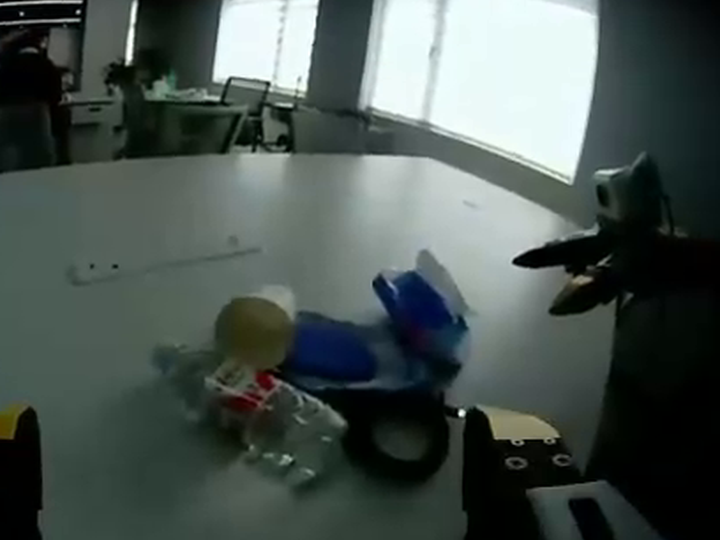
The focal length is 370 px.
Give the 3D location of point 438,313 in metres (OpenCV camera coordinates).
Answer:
(0.089, 0.048, 0.412)

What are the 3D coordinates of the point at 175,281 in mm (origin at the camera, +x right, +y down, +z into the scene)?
(-232, 18, 432)

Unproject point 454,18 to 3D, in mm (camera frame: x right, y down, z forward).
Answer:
(723, -1591, 2002)

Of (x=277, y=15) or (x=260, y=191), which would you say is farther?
(x=277, y=15)

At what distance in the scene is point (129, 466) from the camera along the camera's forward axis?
0.218m

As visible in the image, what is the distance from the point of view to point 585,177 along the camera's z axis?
173.5 centimetres

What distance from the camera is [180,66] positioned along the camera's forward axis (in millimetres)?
4258

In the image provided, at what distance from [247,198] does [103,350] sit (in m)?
0.473

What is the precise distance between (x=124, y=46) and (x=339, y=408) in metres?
5.710

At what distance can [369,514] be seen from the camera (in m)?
0.244

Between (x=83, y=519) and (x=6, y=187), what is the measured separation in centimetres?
80.7

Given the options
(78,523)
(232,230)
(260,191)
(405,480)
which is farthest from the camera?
(260,191)

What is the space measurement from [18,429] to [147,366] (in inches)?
10.68

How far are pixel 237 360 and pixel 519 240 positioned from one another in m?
0.723

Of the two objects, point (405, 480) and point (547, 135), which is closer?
point (405, 480)

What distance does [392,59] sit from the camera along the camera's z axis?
95.68 inches

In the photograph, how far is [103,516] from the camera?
0.175 meters

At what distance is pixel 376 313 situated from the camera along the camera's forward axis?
0.471 m

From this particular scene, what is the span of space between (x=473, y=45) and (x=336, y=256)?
83.35 inches

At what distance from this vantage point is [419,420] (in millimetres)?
335

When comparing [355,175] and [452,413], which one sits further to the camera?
[355,175]

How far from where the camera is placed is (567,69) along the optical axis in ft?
5.333

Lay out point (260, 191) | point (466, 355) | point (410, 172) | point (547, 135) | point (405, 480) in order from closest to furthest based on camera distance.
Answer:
point (405, 480) < point (466, 355) < point (260, 191) < point (410, 172) < point (547, 135)
